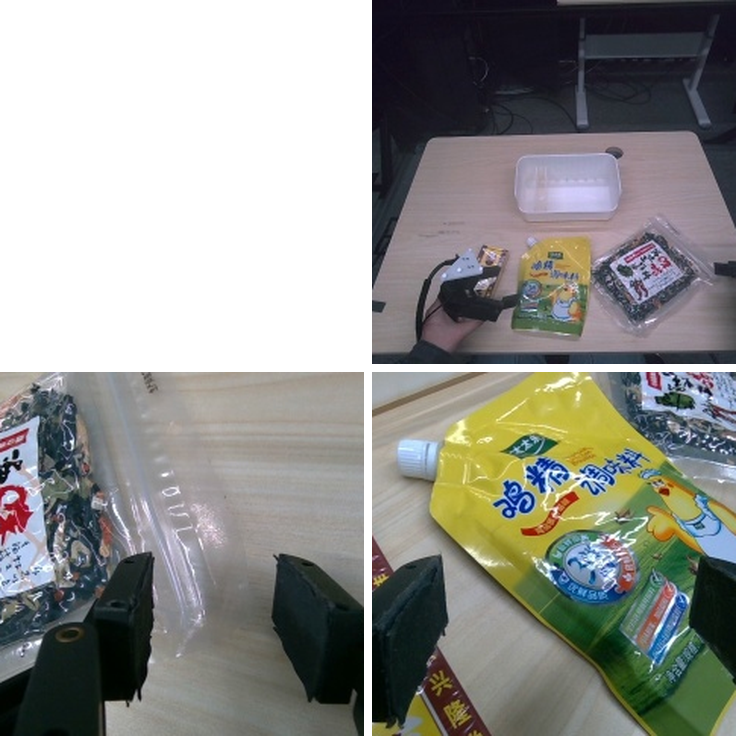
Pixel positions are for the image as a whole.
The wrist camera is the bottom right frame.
[request] Roughly how far is the pouch at 598,547 from the white cap at 419,457 in the actual scene?
(a) 0.037 m (b) 0.062 m (c) 0.022 m (d) 0.104 m
[reply] d
[request] Verify: width of the white cap at 419,457 > 0.042 m?
(a) No (b) Yes
[reply] a
[request] Looking at this photo, what's the depth of the pouch at 598,547?
(a) 0.287 m (b) 0.155 m
[reply] b
